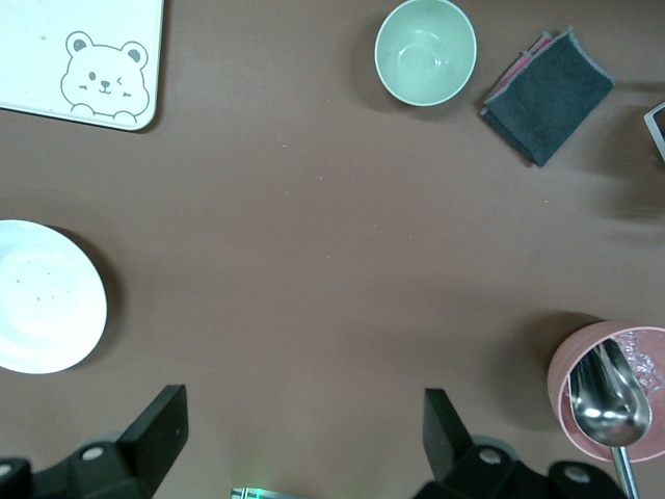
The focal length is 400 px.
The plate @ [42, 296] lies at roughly 58.3 centimetres from the camera.
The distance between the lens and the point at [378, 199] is 56.2 centimetres.
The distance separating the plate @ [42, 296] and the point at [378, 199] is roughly 50.9 centimetres.
